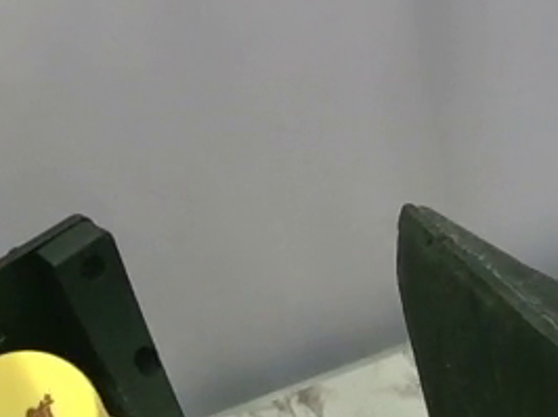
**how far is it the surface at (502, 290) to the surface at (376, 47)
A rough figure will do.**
598 millimeters

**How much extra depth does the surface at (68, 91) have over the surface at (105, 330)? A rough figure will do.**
367 millimeters

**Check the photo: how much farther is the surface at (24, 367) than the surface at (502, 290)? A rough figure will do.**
38 millimeters

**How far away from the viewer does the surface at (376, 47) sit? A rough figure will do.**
682 millimeters

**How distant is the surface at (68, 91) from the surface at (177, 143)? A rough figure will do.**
103 millimeters

